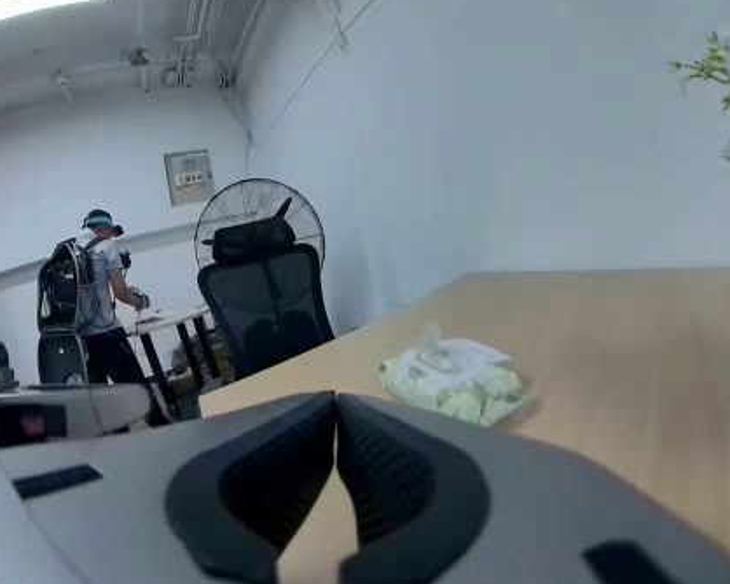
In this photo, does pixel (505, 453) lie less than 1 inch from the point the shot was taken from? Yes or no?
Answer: no
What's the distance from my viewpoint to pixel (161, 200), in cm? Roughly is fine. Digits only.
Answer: 199
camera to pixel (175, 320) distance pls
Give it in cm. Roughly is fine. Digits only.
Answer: 143
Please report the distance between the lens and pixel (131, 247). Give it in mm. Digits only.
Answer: 1904
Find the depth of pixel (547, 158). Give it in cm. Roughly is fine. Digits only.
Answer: 69
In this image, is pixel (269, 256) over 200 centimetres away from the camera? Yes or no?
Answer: no
